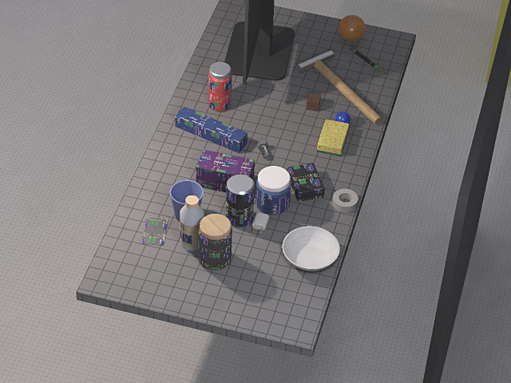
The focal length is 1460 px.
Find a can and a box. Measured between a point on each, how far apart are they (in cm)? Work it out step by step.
Can: pixel (239, 200), depth ≈ 343.8 cm
Box: pixel (221, 169), depth ≈ 354.8 cm
Gap across the image ≈ 8.8 cm
Depth gap = 354.8 − 343.8 = 11.0 cm
Total distance = √(gap across the image² + depth gap²) = √(8.8² + 11.0²) = 14.1 cm
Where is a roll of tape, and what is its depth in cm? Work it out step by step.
Position in the image: (343, 205)
Edges: (333, 200), (357, 200)
Span in the image = 357 − 333 = 24 px
Actual span ≈ 5.9 cm
Depth = focal length × actual span ÷ span in the image = 1460 × 5.9 ÷ 24 = 358.9 cm
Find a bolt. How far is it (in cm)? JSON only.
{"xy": [263, 148], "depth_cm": 367.4}
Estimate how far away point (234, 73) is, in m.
3.889
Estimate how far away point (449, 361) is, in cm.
414.5
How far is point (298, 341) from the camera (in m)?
3.270
